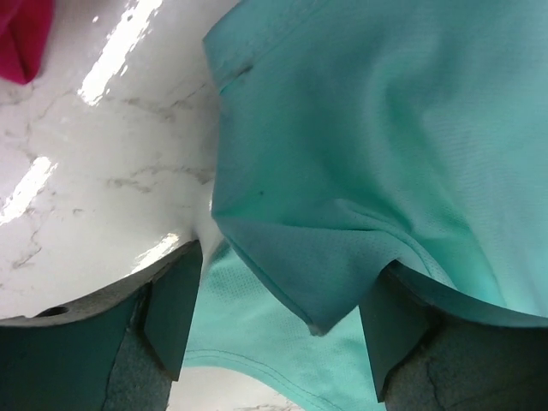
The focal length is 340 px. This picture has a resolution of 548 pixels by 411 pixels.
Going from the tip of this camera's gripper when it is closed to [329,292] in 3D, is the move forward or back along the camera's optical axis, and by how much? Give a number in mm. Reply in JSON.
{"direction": "back", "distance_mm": 36}

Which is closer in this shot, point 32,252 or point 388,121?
point 388,121

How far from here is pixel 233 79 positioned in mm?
108

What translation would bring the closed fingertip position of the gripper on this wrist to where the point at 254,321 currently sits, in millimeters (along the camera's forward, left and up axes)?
(32, 11, -43)

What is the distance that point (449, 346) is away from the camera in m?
0.064

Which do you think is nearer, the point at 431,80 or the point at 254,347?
the point at 431,80

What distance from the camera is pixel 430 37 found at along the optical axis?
10.1 centimetres

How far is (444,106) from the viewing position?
113 millimetres

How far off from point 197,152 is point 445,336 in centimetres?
9.7

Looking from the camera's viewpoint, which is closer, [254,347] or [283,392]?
[254,347]

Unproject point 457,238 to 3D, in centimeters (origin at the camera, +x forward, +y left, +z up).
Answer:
(14.9, -8.0, -1.4)

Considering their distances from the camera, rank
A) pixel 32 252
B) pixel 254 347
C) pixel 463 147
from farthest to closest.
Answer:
pixel 254 347 → pixel 32 252 → pixel 463 147

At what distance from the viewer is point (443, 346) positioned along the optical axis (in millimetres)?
67

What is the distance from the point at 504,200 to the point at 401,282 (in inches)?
3.23

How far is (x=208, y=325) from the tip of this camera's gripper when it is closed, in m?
0.066

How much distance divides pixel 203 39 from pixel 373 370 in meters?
0.124

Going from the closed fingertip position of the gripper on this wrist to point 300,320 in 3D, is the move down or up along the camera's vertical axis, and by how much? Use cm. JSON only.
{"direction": "down", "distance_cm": 4.4}

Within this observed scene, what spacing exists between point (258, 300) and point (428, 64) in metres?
0.125

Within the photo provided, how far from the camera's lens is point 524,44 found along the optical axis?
105mm

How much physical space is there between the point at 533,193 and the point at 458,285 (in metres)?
0.052

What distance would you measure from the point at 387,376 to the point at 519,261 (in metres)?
0.106

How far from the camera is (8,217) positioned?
0.447 feet

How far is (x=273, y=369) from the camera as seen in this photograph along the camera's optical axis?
210 mm

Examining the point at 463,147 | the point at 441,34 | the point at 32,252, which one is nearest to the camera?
the point at 441,34

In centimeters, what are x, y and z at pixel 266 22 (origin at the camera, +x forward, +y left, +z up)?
(9.9, 0.4, 5.5)

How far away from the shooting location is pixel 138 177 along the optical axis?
0.129 metres

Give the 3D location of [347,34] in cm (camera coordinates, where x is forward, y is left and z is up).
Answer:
(10.1, -2.1, 5.2)
